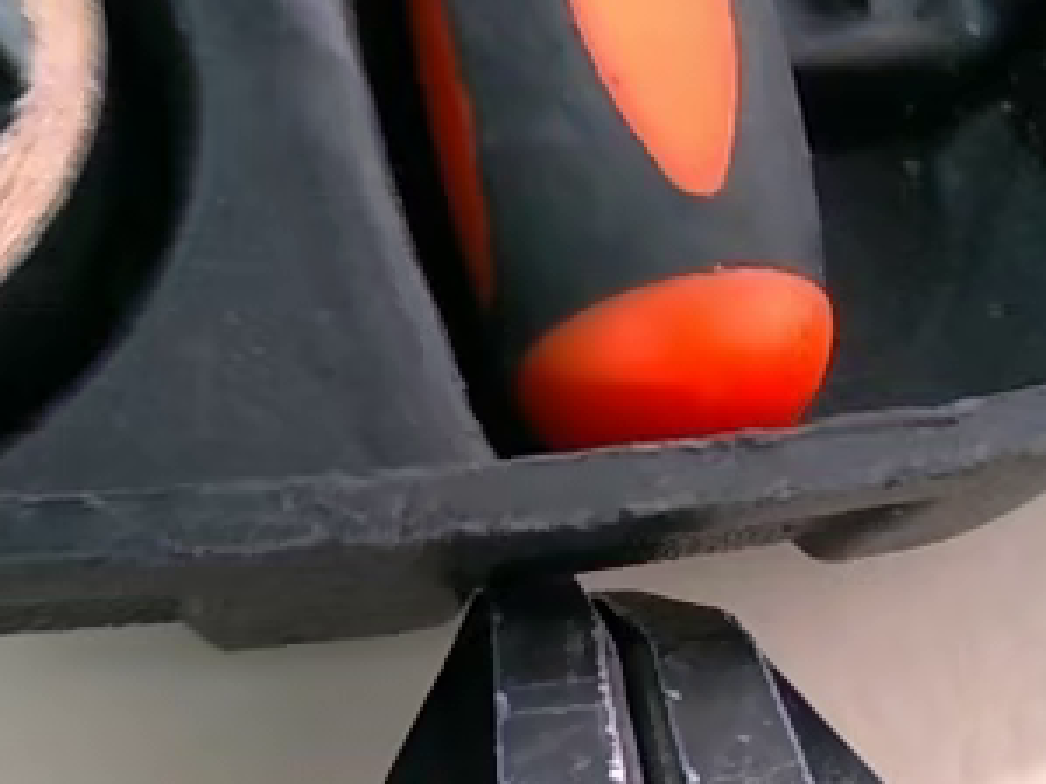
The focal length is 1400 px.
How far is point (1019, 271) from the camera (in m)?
0.12
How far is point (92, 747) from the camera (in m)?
0.11
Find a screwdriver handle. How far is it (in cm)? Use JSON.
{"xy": [606, 82], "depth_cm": 9.3}
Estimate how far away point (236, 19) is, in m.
0.09
